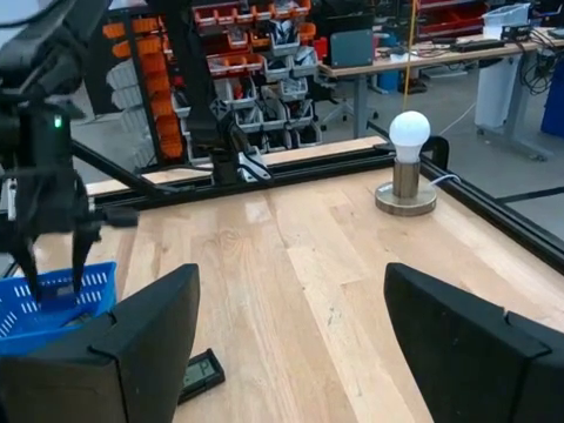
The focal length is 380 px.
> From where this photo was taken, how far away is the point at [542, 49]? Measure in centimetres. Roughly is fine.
About 242 cm.
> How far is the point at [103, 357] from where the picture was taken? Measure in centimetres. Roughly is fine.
About 5 cm.
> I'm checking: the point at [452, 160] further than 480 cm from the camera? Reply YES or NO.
NO.
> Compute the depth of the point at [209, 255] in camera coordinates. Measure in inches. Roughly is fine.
About 22 in.
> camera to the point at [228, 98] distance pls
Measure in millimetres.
About 2258 mm.
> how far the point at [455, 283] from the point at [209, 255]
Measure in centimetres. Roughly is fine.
About 34 cm.
